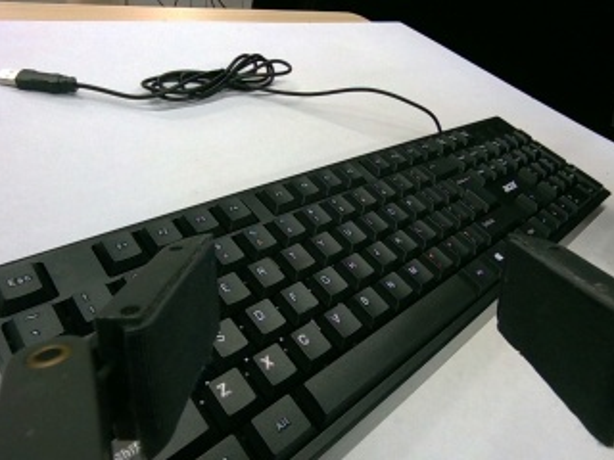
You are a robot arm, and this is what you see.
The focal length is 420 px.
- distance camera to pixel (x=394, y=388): 6.7 in
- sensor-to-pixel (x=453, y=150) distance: 13.0 in
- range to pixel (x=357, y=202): 9.7 in
